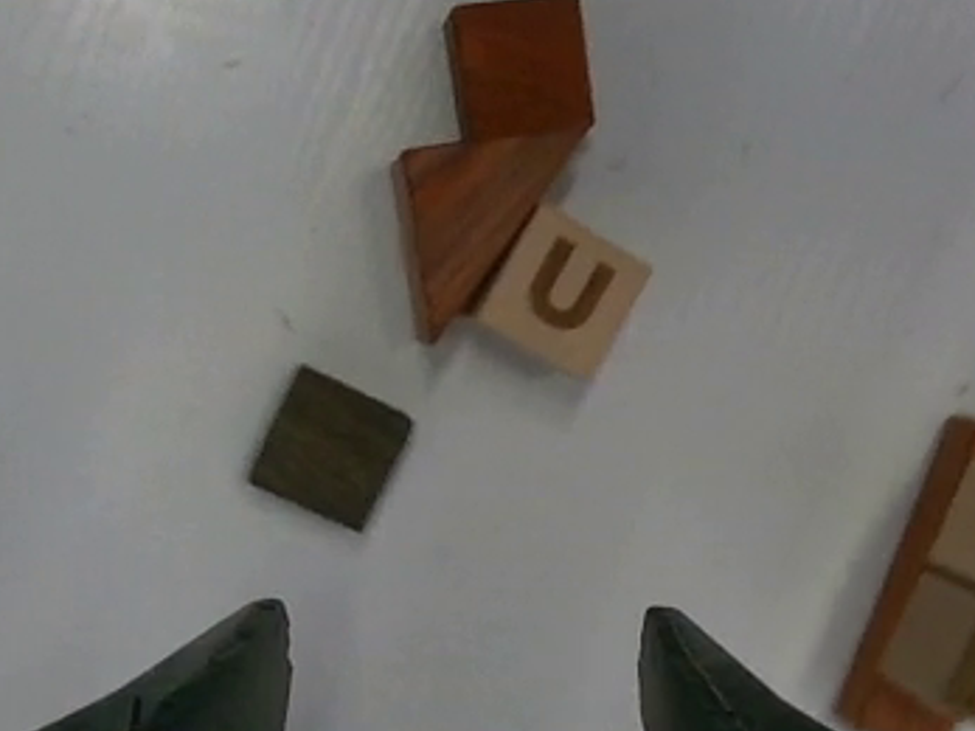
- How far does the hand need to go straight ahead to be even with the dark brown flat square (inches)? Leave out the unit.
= 4
